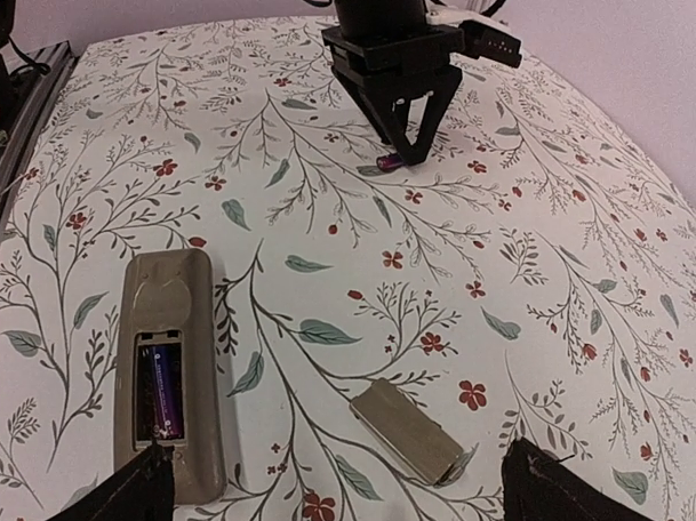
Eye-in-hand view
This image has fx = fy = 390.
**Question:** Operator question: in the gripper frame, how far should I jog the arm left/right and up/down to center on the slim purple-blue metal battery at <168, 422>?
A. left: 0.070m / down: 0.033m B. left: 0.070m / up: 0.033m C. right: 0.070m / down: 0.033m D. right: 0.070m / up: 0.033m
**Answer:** A.

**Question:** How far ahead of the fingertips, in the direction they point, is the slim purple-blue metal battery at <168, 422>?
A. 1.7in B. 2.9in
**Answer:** A.

